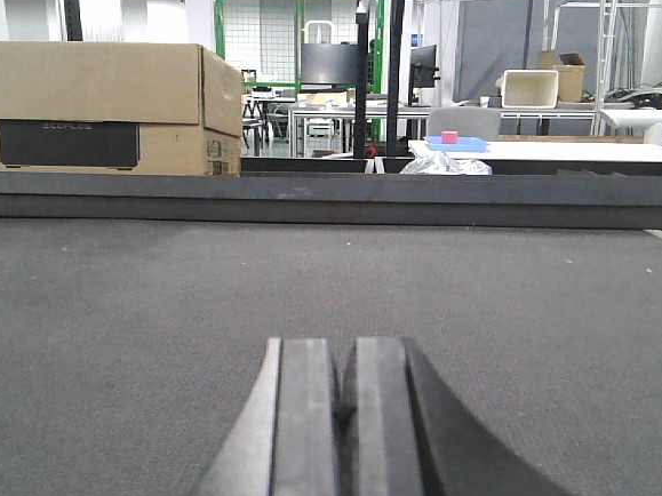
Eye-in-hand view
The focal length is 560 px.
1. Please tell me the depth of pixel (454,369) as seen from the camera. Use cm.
about 48.1 cm
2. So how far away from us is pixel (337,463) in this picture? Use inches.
about 3.2 in
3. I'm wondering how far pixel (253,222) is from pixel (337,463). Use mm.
about 901 mm
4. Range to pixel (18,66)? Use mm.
about 964 mm
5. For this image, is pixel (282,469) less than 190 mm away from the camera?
yes
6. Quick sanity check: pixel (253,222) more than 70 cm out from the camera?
yes
